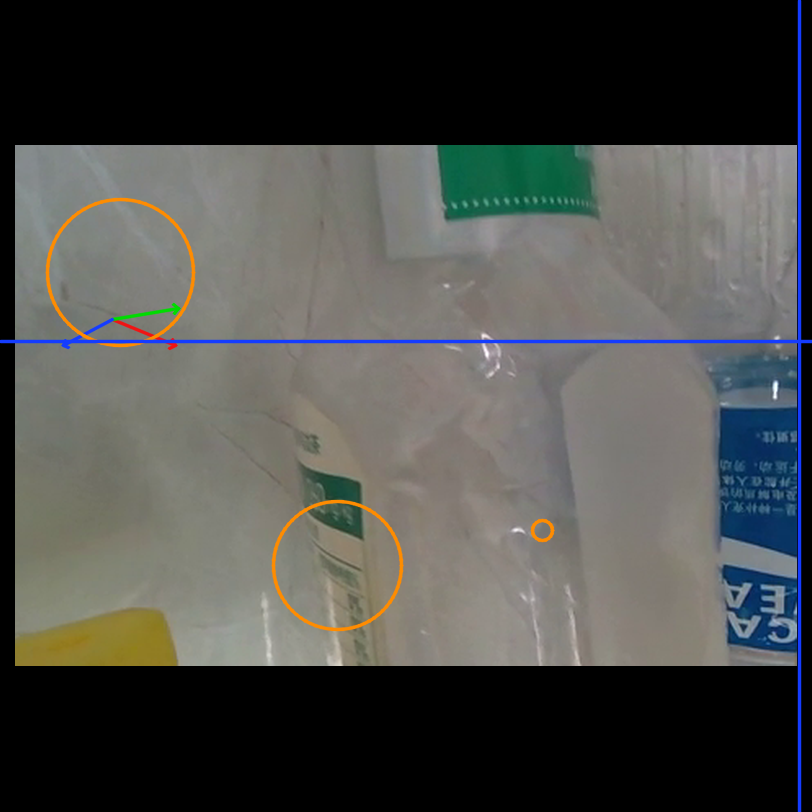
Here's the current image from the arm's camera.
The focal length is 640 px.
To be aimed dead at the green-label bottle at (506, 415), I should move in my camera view up.
